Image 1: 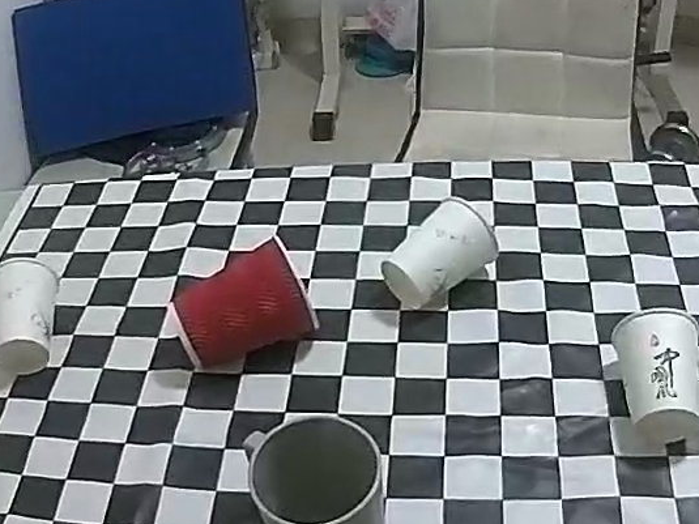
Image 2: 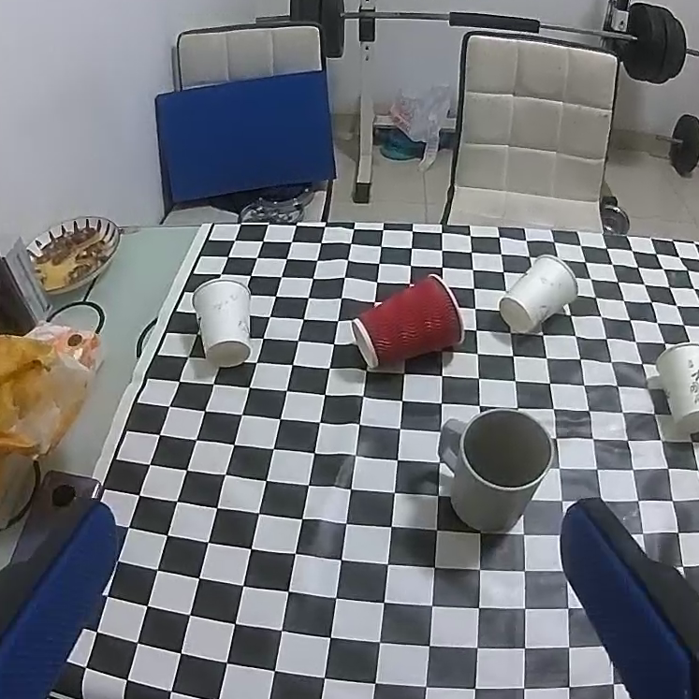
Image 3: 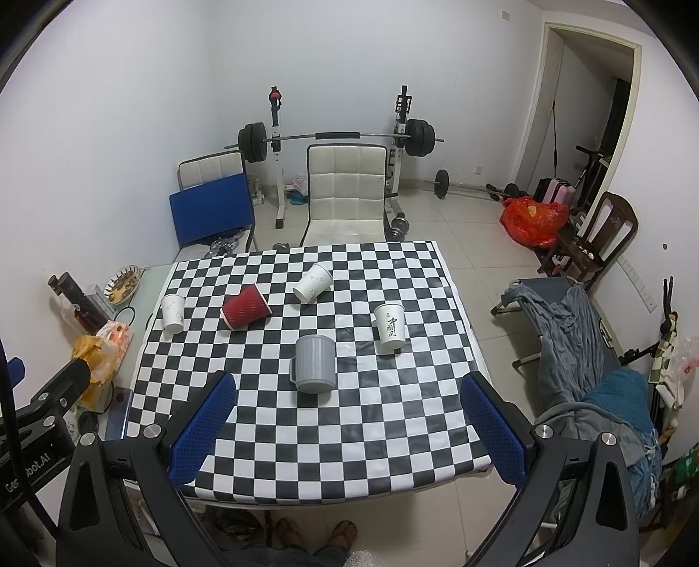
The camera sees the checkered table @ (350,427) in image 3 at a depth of nineteen inches.
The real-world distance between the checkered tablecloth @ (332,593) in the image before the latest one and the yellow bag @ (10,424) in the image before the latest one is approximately thirteen inches.
